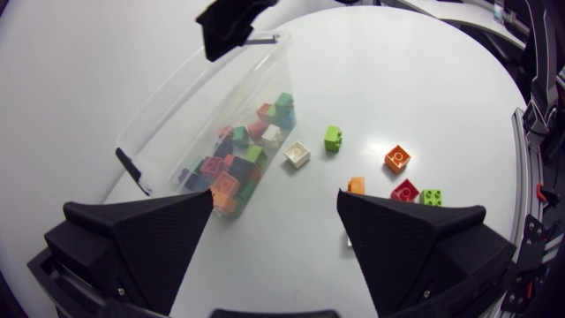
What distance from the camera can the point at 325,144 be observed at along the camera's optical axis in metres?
0.32

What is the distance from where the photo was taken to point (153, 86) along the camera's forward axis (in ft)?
1.61

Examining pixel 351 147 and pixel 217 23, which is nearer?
pixel 217 23

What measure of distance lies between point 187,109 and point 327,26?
58.6 centimetres

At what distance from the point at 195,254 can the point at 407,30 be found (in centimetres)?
86.2

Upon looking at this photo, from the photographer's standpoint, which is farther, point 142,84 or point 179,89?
point 142,84

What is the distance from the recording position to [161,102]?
11.66 inches

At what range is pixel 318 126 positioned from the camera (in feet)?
1.22

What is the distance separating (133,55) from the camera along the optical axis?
40.6 cm

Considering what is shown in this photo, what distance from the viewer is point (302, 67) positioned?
50.2 cm

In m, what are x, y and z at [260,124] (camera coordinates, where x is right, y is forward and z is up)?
(-0.019, 0.285, 0.027)

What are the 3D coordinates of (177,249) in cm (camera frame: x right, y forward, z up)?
(-3.8, 6.5, -4.2)

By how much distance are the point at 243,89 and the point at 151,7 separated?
468 mm

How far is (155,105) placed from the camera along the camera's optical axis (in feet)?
0.95

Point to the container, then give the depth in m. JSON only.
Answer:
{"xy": [191, 115], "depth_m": 0.349}

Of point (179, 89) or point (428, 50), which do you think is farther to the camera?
point (428, 50)

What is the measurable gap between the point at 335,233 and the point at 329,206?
43 mm

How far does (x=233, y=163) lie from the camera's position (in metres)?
0.26
